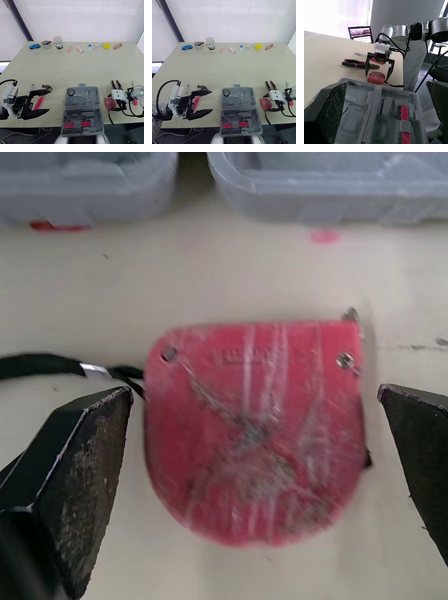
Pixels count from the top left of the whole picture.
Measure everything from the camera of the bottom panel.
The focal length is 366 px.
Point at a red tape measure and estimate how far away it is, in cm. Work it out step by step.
Location: (258, 441)
Opposite edges: (251, 322), (258, 542)
Apparent span = sqrt((258 - 251)^2 + (542 - 322)^2) = 220 px
True span ≈ 5.4 cm
Distance = focal length * true span / apparent span = 366 * 5.4 / 220 = 9.0 cm
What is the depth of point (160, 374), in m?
0.094
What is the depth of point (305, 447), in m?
0.089
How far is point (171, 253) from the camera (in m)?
0.113
